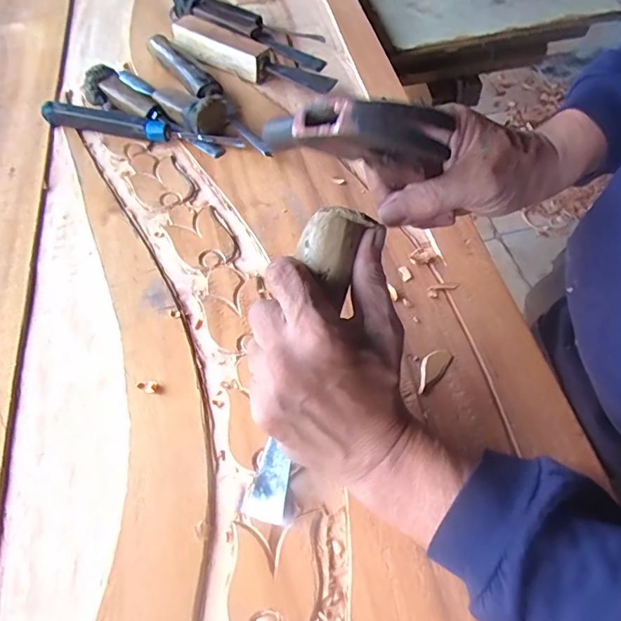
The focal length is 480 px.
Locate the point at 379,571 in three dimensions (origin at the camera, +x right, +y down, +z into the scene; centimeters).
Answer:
(4.3, 16.4, 29.8)

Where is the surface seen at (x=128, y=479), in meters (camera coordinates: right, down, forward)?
(-0.126, 0.117, 0.329)

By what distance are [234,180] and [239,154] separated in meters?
0.038

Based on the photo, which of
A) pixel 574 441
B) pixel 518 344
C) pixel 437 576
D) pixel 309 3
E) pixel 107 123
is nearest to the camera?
pixel 437 576

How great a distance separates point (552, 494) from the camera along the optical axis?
254mm

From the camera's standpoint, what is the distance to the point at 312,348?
0.258m

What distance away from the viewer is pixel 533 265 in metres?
1.476

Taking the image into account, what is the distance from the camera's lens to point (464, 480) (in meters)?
0.266

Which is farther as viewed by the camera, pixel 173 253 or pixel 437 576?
pixel 173 253

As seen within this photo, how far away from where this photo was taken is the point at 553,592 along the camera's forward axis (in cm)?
23.3

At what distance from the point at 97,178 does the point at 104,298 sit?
0.156 meters

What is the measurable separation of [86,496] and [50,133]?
0.402 metres

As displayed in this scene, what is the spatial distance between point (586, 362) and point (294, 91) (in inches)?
16.93

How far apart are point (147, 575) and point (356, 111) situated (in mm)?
305

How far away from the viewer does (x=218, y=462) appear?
33.8 centimetres

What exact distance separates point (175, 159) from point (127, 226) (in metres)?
0.104

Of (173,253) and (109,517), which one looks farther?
(173,253)

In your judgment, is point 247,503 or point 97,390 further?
point 97,390

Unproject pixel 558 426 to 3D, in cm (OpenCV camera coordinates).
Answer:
(17.9, 8.4, 34.2)

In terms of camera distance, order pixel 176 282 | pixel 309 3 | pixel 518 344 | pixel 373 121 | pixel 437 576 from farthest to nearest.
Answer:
pixel 309 3 → pixel 176 282 → pixel 518 344 → pixel 437 576 → pixel 373 121

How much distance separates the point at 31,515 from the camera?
32.0cm

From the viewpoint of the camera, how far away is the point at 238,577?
0.978ft

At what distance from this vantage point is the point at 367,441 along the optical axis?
0.280 meters
